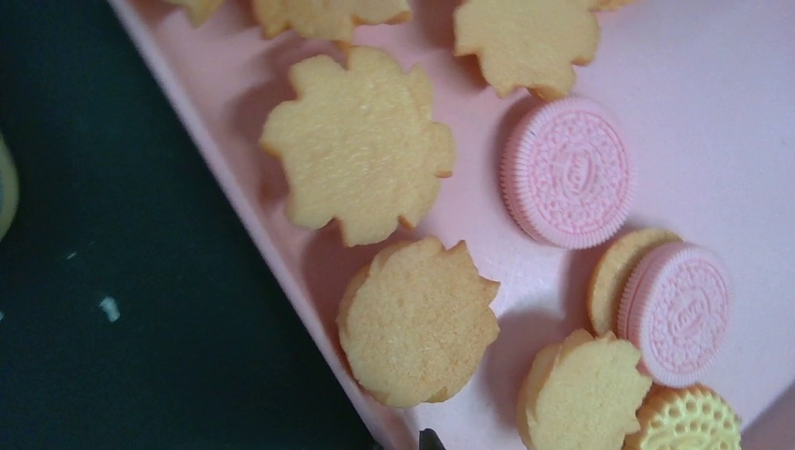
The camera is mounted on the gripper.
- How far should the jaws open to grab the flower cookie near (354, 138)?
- 0.03 m
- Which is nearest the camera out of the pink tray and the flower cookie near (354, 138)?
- the flower cookie
